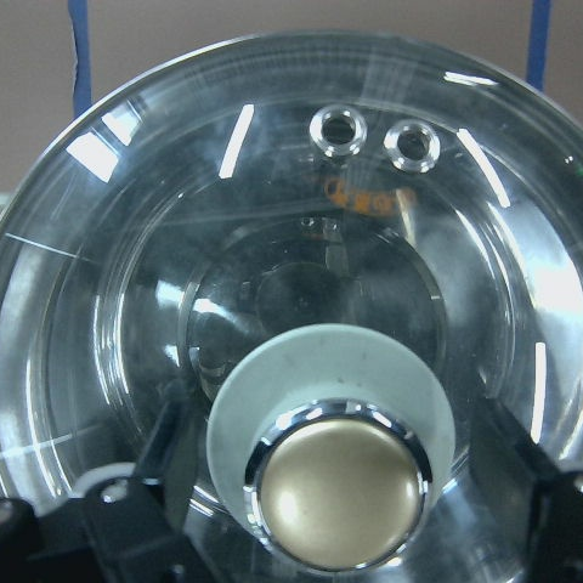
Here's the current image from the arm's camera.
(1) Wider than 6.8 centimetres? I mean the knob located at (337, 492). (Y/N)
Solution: N.
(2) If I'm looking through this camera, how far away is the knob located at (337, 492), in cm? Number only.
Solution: 13.0
